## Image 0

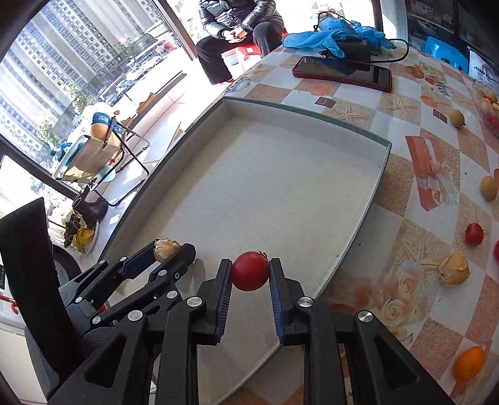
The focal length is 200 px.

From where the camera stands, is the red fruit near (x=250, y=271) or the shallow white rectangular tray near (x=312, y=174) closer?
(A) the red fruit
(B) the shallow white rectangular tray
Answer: (A) the red fruit
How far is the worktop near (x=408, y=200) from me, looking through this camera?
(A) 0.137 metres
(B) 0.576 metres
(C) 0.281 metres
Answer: (A) 0.137 metres
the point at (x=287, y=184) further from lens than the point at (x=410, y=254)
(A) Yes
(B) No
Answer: (A) Yes
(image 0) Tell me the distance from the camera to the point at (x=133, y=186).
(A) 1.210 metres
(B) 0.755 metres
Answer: (A) 1.210 metres
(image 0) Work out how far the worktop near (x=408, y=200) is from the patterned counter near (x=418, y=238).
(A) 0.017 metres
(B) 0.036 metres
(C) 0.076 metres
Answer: (B) 0.036 metres
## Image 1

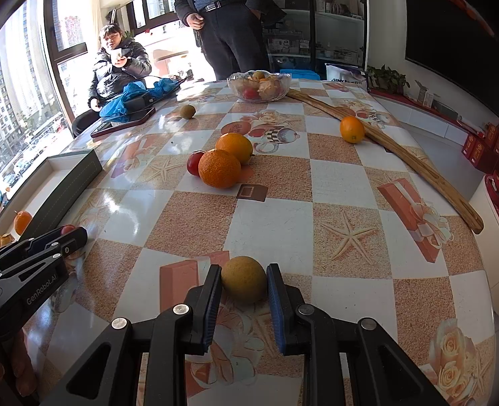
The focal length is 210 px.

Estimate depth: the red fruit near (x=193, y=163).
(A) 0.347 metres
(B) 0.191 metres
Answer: (B) 0.191 metres
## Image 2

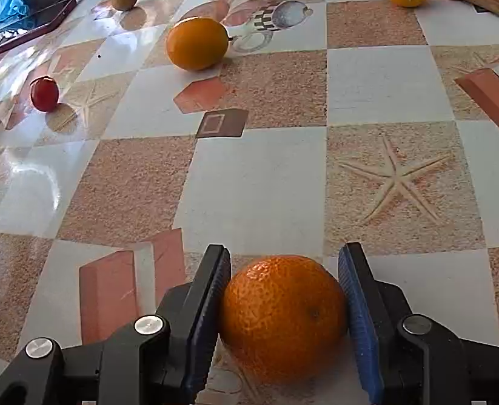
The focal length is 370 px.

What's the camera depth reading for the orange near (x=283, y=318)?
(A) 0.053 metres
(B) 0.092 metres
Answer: (B) 0.092 metres
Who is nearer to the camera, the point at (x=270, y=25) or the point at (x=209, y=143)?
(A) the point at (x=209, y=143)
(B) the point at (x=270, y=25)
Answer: (A) the point at (x=209, y=143)
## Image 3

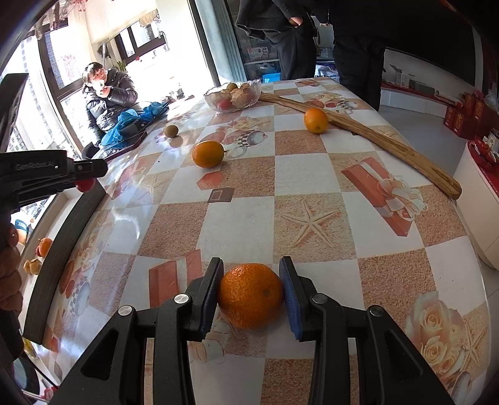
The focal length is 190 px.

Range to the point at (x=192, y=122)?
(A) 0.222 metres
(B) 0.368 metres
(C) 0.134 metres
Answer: (B) 0.368 metres
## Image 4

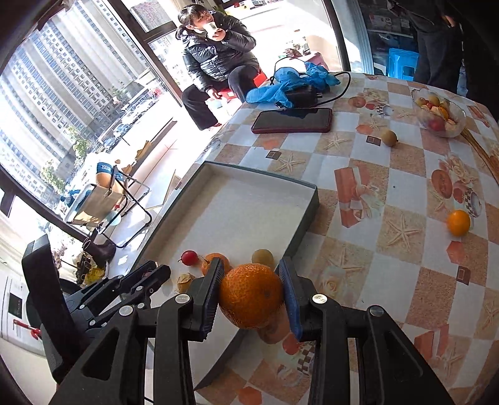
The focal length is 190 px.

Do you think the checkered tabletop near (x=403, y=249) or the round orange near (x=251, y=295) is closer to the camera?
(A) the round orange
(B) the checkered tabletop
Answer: (A) the round orange
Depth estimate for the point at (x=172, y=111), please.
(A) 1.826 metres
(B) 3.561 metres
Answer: (A) 1.826 metres
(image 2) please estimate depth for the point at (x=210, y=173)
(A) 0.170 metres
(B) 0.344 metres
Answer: (A) 0.170 metres
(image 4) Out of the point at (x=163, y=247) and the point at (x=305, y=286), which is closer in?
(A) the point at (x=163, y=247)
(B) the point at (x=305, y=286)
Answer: (B) the point at (x=305, y=286)
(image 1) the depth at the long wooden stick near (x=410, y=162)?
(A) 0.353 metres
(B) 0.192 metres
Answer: (B) 0.192 metres
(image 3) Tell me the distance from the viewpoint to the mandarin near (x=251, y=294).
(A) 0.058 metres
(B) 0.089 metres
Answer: (B) 0.089 metres
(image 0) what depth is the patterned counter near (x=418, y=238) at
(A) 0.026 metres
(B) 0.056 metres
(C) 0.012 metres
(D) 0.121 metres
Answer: (D) 0.121 metres
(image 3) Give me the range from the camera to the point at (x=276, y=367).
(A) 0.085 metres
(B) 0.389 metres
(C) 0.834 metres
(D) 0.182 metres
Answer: (A) 0.085 metres
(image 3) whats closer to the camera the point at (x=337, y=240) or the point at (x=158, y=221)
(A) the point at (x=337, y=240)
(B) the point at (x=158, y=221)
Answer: (A) the point at (x=337, y=240)
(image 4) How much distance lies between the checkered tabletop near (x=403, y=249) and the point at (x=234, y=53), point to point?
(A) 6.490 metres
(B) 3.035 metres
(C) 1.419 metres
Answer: (C) 1.419 metres
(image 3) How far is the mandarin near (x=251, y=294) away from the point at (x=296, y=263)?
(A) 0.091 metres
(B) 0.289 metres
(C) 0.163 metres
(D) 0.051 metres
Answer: (D) 0.051 metres
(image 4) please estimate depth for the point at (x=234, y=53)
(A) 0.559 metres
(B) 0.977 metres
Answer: (B) 0.977 metres
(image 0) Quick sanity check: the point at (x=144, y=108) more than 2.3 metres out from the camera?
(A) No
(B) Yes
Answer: (A) No
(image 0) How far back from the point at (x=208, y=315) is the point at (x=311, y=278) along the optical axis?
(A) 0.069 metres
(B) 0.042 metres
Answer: (A) 0.069 metres
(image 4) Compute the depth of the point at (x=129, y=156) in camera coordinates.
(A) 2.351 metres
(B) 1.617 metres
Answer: (B) 1.617 metres
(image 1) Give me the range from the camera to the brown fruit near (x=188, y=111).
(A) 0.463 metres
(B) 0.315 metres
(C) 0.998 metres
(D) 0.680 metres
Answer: (B) 0.315 metres
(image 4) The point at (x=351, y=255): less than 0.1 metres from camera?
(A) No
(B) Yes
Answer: (A) No
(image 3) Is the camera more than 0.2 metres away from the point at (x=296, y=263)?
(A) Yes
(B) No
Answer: (B) No
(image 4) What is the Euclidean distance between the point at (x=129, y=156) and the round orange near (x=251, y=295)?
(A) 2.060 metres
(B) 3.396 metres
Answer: (A) 2.060 metres
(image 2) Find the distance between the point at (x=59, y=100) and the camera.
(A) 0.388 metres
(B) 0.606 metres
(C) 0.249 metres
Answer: (C) 0.249 metres
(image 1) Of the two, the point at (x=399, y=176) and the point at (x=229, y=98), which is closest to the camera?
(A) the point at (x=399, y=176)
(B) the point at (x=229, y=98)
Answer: (A) the point at (x=399, y=176)
